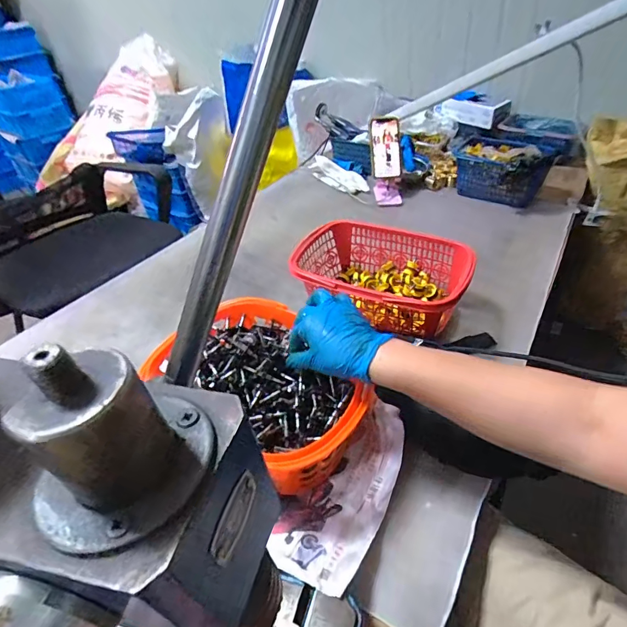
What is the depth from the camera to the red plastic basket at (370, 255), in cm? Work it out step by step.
Edge pixels: (289, 257), (465, 292)
True size parallel to the image plane ≈ 30.9 cm
Size in pixels = √((465 − 289)² + (292 − 257)²) = 179 px
Focal length ≈ 410 px
Depth = focal length × true size ÷ size in pixels = 410 × 30.9 ÷ 179 = 70.8 cm
